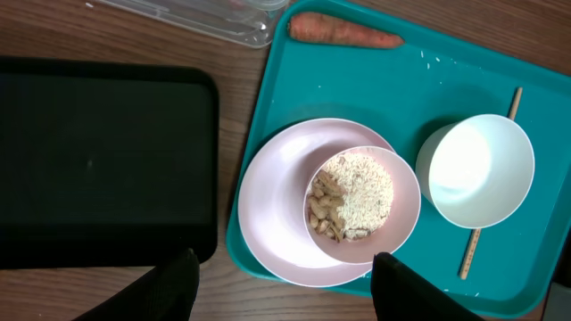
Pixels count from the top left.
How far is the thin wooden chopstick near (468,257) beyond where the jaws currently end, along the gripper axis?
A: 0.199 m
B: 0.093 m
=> A
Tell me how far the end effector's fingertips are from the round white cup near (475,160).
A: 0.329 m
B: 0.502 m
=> A
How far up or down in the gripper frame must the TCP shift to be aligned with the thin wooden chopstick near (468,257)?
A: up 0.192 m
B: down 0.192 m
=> B
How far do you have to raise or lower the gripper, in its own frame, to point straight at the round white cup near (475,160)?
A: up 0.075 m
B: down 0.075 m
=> B
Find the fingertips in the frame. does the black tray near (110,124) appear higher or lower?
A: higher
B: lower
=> A
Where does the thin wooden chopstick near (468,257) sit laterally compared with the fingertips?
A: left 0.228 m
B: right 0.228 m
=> B
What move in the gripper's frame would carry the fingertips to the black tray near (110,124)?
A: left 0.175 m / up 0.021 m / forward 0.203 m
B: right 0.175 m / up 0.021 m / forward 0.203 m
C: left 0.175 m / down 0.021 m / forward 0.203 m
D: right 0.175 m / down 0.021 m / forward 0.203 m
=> C
